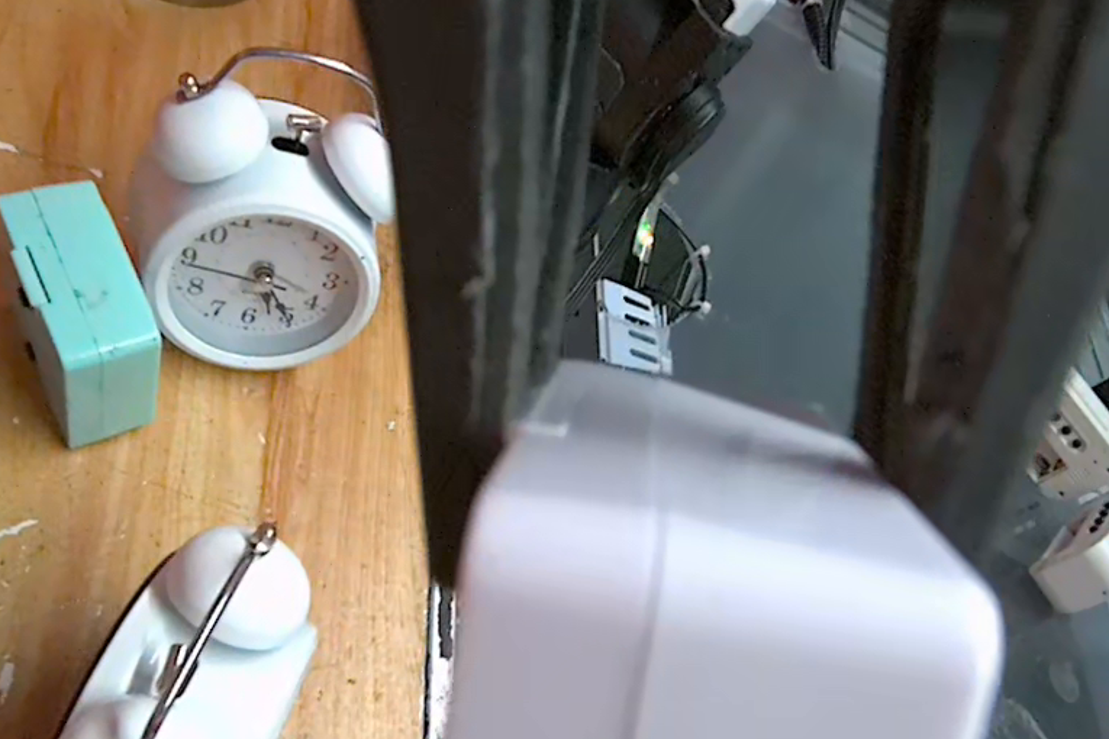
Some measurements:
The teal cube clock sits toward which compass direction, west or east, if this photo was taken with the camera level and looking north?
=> West
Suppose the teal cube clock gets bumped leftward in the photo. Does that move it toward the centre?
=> No
